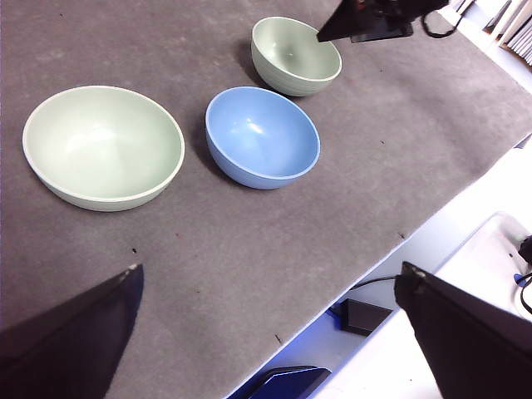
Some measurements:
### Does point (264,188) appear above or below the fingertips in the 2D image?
above

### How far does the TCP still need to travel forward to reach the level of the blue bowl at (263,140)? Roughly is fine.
0.37 metres

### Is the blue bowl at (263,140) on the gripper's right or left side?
left

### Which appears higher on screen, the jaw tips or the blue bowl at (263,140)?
the blue bowl at (263,140)

